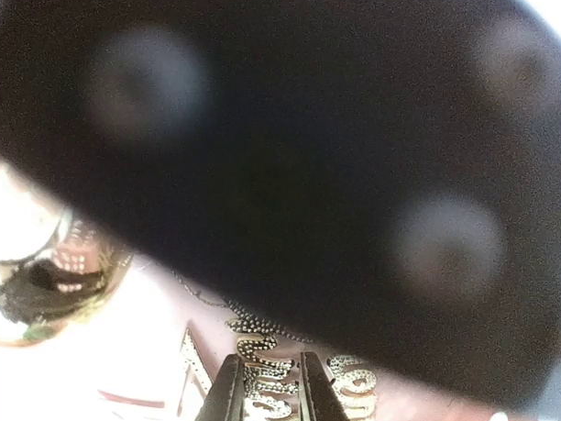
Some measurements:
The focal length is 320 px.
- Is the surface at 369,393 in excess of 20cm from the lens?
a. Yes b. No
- b
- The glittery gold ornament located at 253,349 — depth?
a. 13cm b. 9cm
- b
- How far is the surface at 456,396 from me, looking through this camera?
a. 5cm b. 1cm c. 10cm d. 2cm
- c
